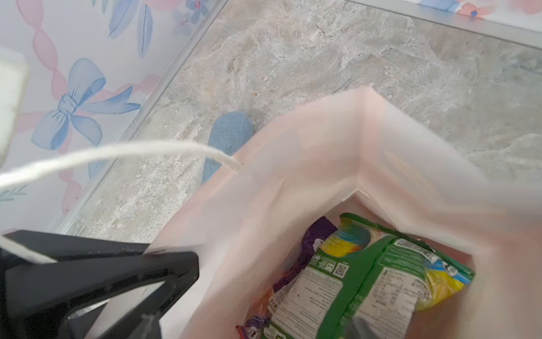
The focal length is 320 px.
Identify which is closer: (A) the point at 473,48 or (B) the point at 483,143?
(B) the point at 483,143

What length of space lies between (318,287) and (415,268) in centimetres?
8.1

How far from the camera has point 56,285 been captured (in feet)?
0.37

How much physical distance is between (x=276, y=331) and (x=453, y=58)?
385 millimetres

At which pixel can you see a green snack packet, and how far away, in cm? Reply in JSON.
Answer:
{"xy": [344, 296], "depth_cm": 27.6}

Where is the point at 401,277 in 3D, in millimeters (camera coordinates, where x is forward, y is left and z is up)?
(262, -101, -78)

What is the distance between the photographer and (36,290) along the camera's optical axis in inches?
4.26

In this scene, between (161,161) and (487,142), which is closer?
(487,142)

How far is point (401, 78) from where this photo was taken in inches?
17.28

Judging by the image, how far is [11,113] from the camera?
84 mm

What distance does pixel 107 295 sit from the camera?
0.12 meters

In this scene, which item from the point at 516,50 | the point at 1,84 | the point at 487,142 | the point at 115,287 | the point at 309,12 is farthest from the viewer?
the point at 309,12

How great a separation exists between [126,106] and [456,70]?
1.709 ft

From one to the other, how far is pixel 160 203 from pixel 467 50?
46.2cm

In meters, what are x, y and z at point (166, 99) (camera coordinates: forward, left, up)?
(0.522, 0.177, 0.110)

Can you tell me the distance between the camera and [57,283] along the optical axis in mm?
114

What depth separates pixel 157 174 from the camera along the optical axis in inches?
18.72

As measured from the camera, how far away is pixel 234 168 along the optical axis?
6.24 inches
